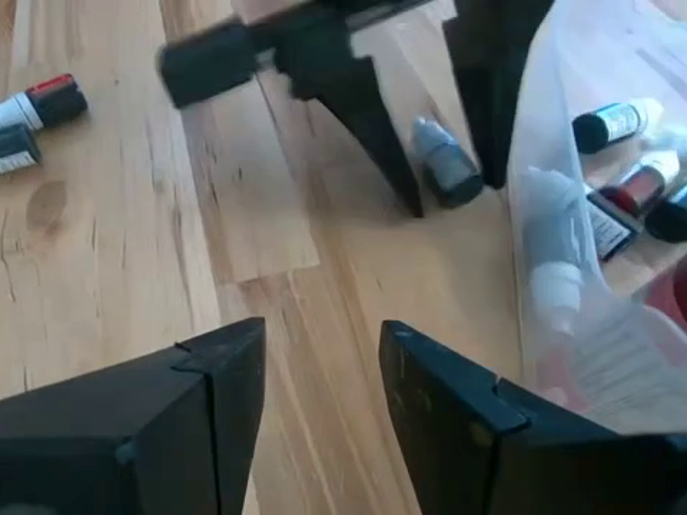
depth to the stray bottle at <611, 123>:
22 cm.
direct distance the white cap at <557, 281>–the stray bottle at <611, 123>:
10 cm.
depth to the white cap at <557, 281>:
16 cm.
